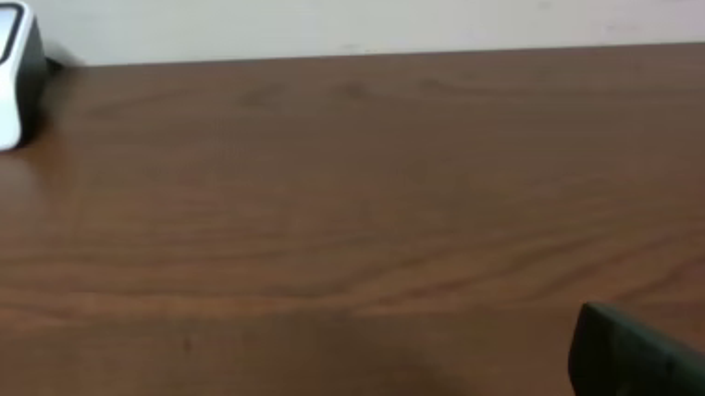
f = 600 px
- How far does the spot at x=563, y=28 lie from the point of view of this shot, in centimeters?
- 60 cm
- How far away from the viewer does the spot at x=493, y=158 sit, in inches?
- 18 in
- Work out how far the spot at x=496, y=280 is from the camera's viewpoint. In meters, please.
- 0.35 m
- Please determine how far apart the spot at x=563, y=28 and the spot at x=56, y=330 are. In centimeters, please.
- 52 cm
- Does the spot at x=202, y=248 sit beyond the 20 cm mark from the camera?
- yes
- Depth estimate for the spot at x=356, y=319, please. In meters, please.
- 0.32 m
